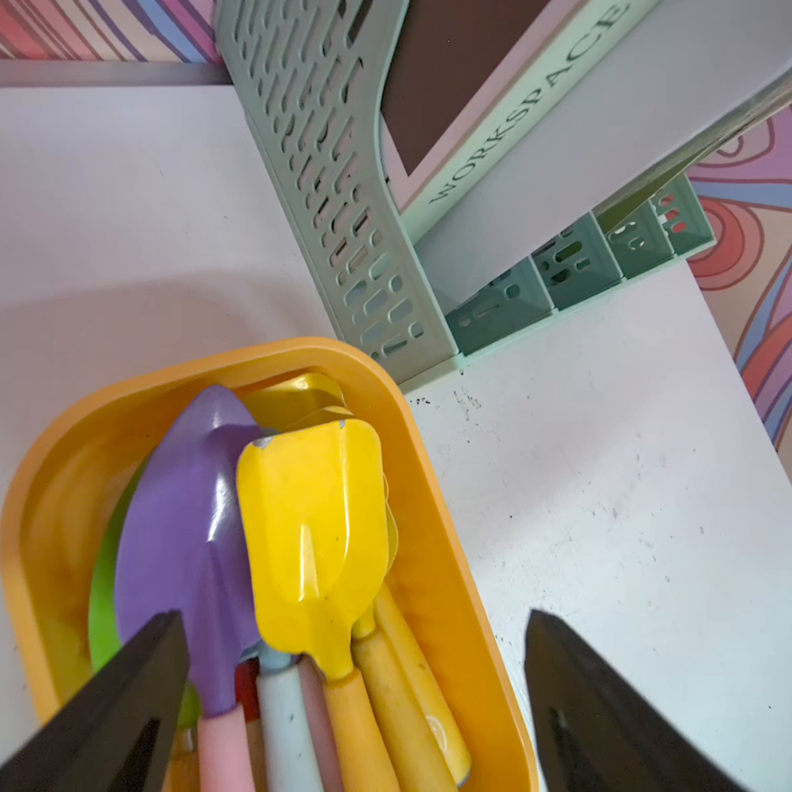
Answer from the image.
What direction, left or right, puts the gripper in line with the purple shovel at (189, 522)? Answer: Left.
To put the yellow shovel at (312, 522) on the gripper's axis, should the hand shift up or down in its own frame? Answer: Down.
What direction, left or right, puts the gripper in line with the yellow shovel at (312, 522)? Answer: Left.
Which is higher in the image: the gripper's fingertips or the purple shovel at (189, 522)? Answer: The purple shovel at (189, 522).
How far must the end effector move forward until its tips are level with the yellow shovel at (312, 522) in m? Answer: ~0.080 m.
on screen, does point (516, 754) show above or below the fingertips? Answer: Below.
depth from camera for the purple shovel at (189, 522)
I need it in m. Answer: ~0.171 m.
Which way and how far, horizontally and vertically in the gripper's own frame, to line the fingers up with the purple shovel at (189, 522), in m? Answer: 0.063 m left, then 0.032 m down.
